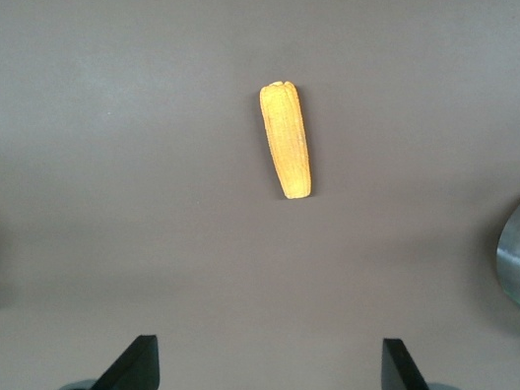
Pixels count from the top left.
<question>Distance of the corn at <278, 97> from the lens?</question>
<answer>It's roughly 19.0 in from the lens.</answer>
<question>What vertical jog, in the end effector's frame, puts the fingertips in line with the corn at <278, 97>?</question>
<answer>I'd say 6.4 in up.</answer>
